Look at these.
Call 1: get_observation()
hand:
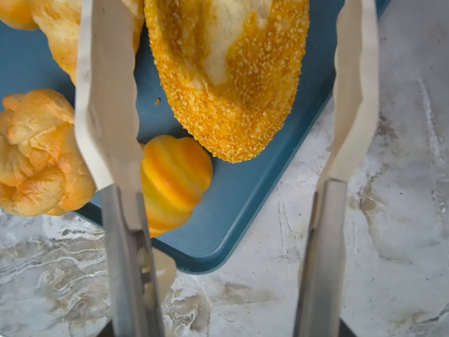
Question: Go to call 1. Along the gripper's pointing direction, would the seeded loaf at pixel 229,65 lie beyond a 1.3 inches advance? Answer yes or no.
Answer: Yes

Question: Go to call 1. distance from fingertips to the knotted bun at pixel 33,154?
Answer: Approximately 6.5 inches

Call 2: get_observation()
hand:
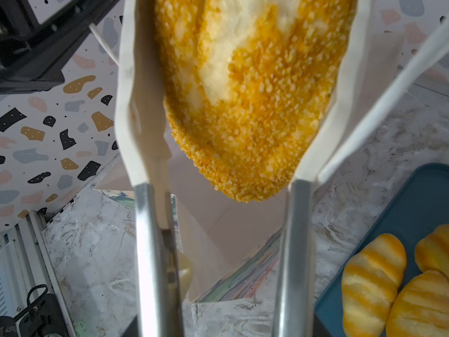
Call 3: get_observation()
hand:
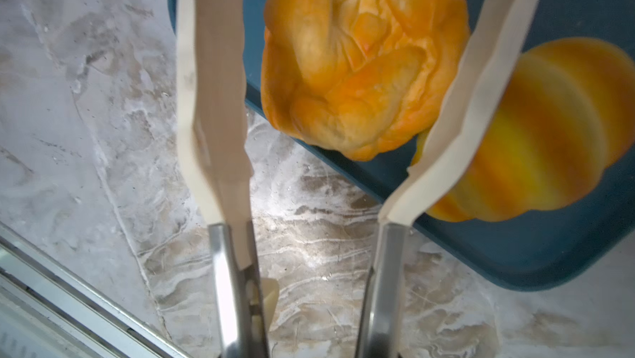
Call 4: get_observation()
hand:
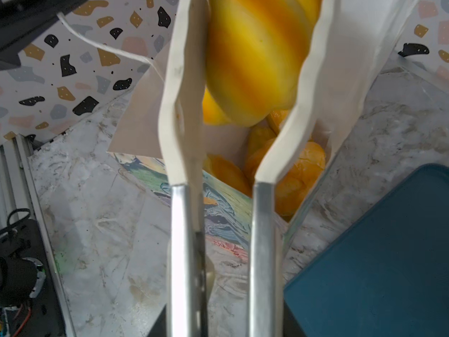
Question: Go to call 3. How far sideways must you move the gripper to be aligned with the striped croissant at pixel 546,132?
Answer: Right 3.2 inches

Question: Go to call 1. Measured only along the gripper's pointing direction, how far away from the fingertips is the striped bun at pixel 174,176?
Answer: Approximately 3.3 inches

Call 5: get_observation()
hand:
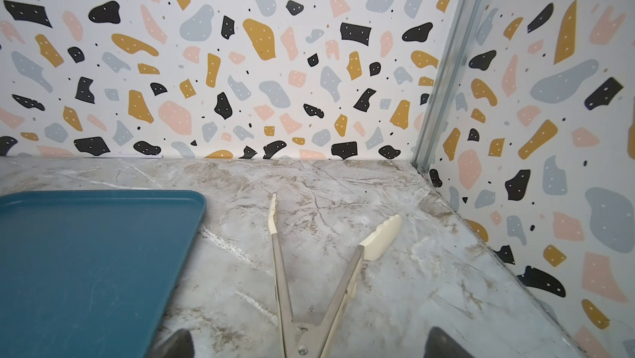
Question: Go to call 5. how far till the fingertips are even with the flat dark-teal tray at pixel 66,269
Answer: Approximately 4.7 inches

